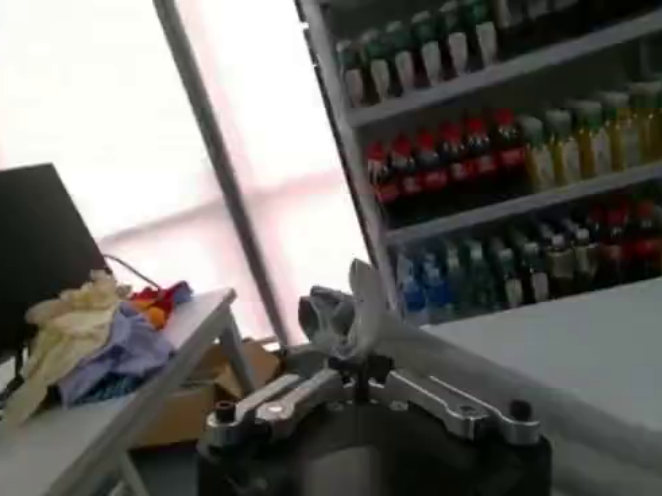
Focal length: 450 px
the spot at (x=305, y=152) depth:
1.93 m
the spot at (x=240, y=382) ↔ the spot at (x=78, y=374) distance:
0.44 m
the spot at (x=85, y=196) depth estimate:
2.18 m
the spot at (x=312, y=112) distance to camera:
1.88 m
further back: the spot at (x=633, y=117) or the spot at (x=78, y=374):
the spot at (x=633, y=117)
the spot at (x=593, y=251) observed depth:
1.24 m
